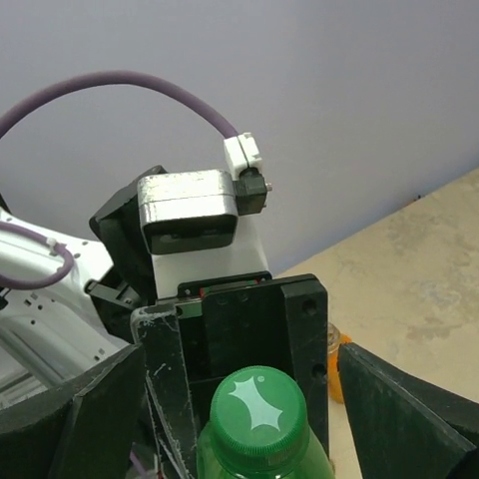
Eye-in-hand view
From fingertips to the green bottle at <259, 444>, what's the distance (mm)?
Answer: 31 mm
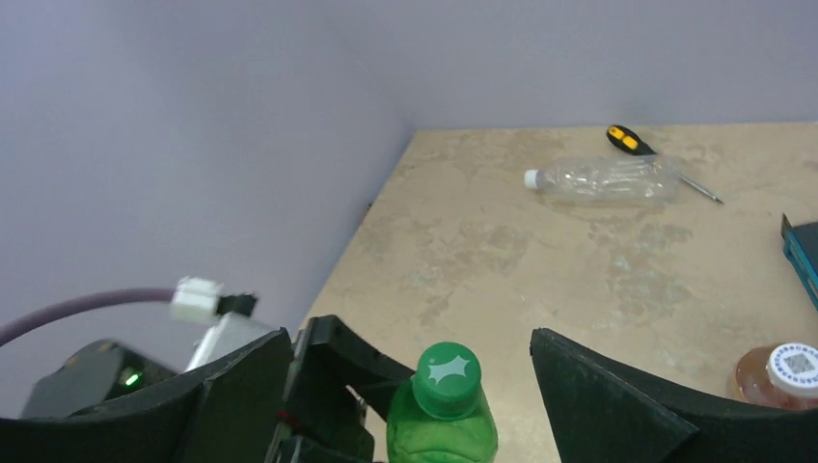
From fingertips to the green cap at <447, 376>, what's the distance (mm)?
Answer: 48 mm
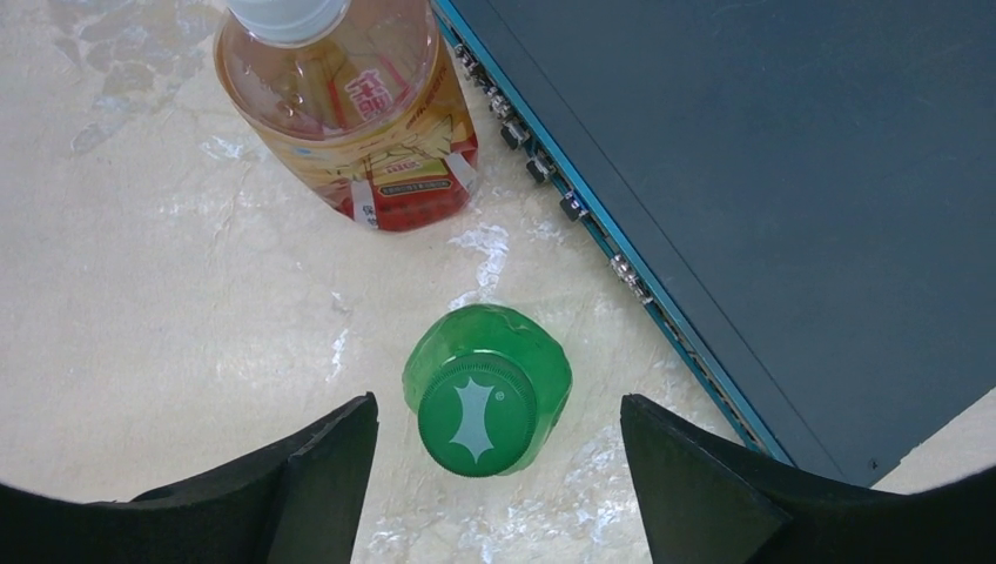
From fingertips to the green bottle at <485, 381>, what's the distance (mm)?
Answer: 27 mm
